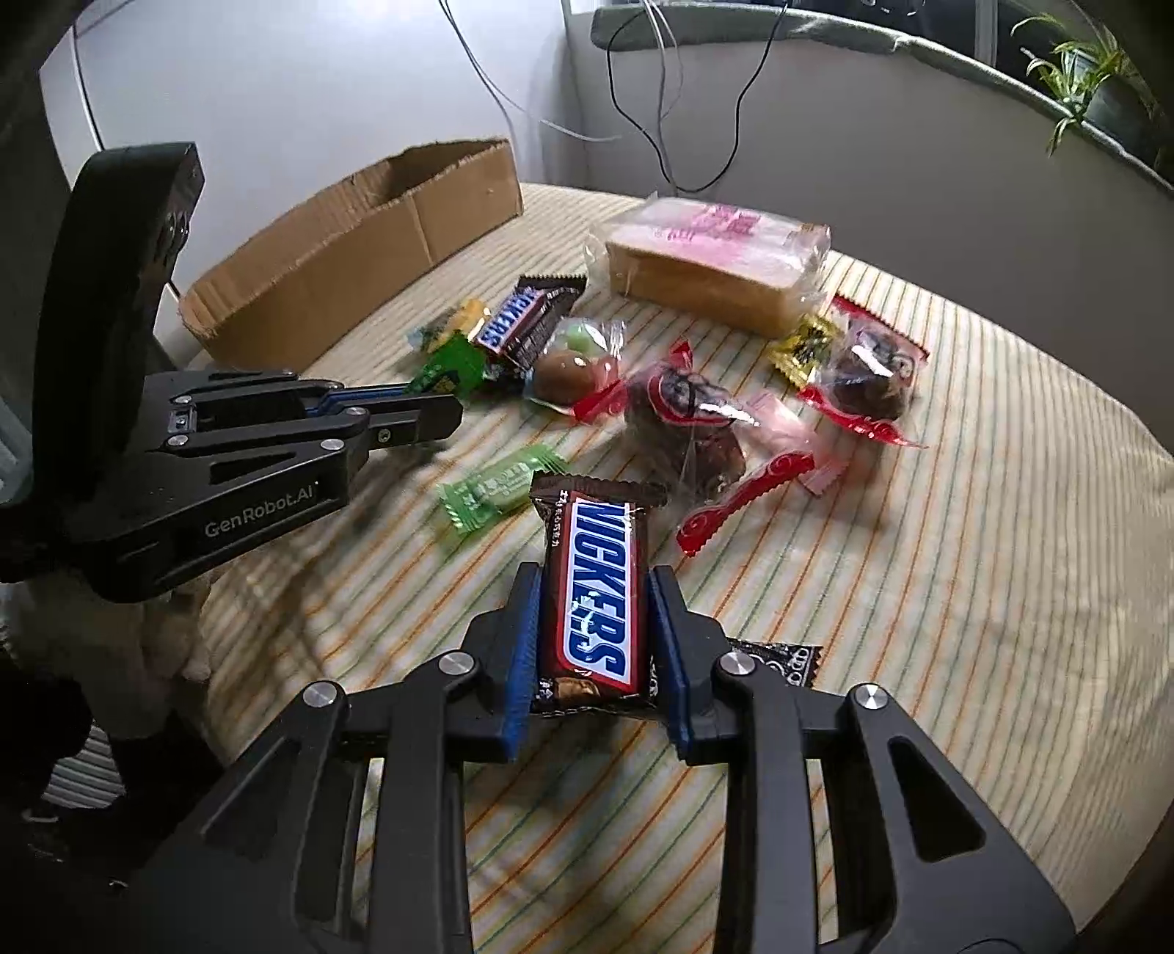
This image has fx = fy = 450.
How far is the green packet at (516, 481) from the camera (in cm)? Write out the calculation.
Real span: about 4.8 cm
Edges: (448, 513), (563, 460)
Apparent span = sqrt((563 - 448)^2 + (513 - 460)^2) = 127 px
Depth = focal length * real span / apparent span = 450 * 4.8 / 127 = 17.0 cm
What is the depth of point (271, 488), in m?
0.091
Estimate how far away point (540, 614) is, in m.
0.102
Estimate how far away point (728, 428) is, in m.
0.134
